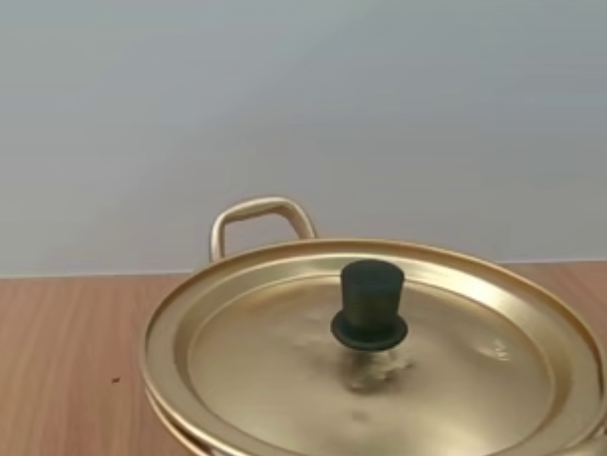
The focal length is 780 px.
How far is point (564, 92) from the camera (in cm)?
45.0
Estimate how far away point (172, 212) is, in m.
0.480
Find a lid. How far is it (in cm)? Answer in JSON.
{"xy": [381, 367], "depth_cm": 27.2}
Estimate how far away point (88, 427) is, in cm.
36.6
